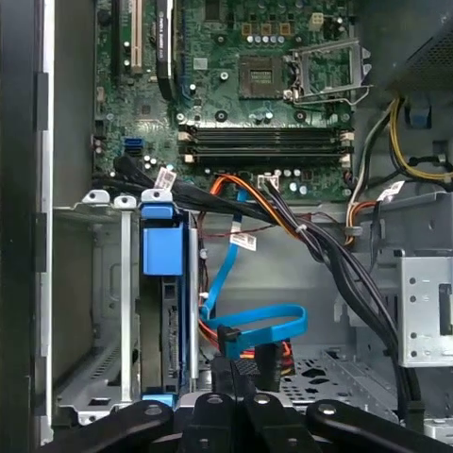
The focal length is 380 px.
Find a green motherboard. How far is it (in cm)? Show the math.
Pixel: (233, 115)
Edge pixels: (97, 99), (349, 101)
Apparent size = √((349 − 97)² + (101 − 99)²) = 252 px
Actual size ≈ 23.4 cm
Distance = focal length × actual size ÷ apparent size = 380 × 23.4 ÷ 252 = 35.3 cm
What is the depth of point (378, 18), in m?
0.32
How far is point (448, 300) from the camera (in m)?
0.21
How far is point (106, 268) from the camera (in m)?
0.36
